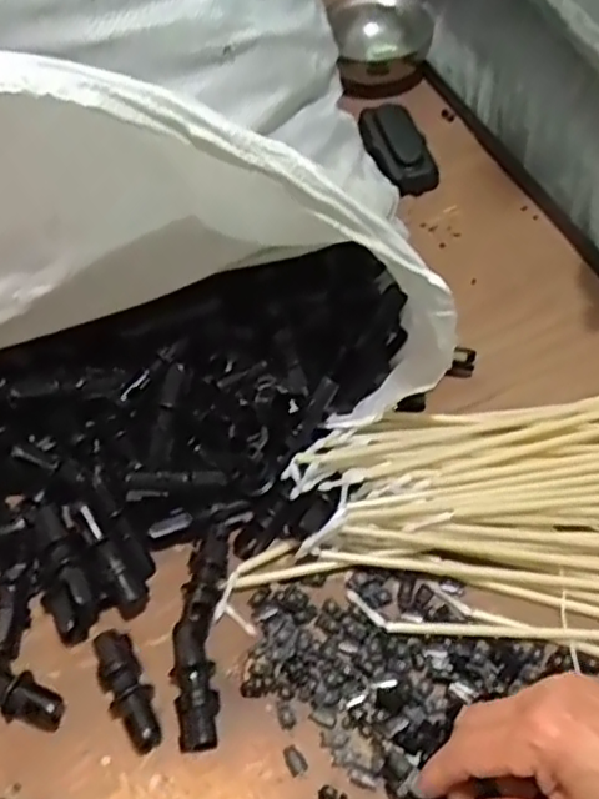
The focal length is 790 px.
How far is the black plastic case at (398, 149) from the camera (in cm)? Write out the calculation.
Edges: (373, 106), (427, 192)
True span ≈ 9.1 cm
Span in pixels = √((427 - 373)² + (192 - 106)²) = 102 px
Depth = focal length · true span / span in pixels = 790 · 9.1 / 102 = 70.5 cm
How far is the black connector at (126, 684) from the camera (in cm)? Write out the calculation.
Edges: (101, 632), (151, 750)
True span ≈ 7.1 cm
Span in pixels = √((151 - 101)² + (750 - 632)²) = 128 px
Depth = focal length · true span / span in pixels = 790 · 7.1 / 128 = 43.8 cm
